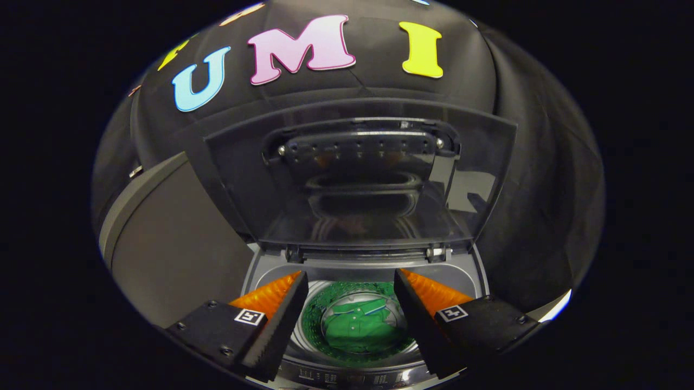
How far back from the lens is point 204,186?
0.653 metres

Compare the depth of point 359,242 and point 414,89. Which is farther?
point 414,89

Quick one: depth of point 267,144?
0.163 metres

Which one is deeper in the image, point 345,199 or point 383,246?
point 383,246

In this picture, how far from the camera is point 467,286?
0.190 metres

